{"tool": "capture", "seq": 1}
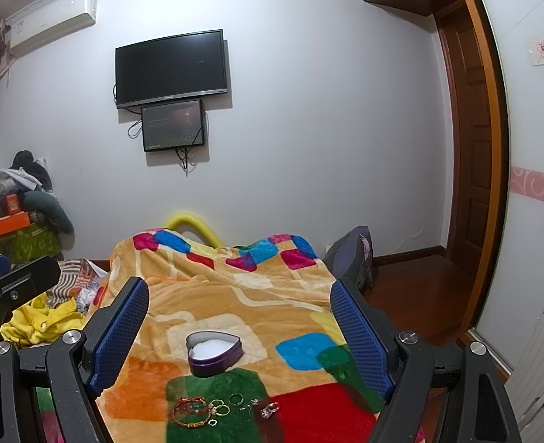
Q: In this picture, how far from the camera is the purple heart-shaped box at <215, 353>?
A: Maybe 42 centimeters.
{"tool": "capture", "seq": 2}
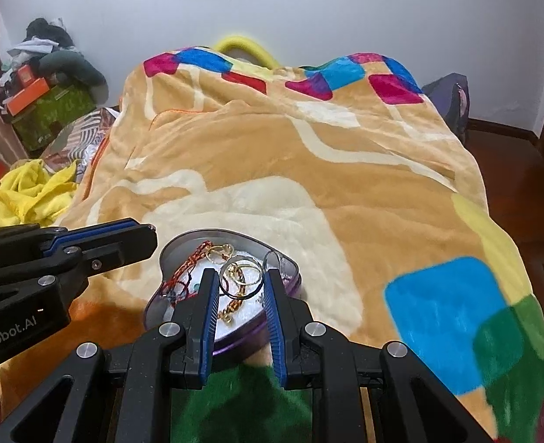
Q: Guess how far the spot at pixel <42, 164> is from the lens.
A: Estimated at 57 centimeters.
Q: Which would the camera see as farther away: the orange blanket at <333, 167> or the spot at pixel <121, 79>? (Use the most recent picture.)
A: The spot at pixel <121, 79> sits farther back.
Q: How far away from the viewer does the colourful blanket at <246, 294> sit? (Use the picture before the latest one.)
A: Close to 62 centimeters.
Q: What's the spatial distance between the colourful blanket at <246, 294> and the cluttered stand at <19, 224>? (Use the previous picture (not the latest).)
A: About 158 centimeters.
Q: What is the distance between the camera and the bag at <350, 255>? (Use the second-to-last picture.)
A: Roughly 162 centimeters from the viewpoint.
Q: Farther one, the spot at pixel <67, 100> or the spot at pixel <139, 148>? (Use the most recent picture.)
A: The spot at pixel <67, 100>, I'd say.
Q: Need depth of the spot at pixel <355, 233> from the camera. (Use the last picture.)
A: 21 centimeters.
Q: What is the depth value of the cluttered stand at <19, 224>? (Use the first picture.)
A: It's about 112 centimeters away.
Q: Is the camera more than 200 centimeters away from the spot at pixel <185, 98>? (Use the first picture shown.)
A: No
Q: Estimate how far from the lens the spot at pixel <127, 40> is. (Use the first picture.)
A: 133 centimeters from the camera.
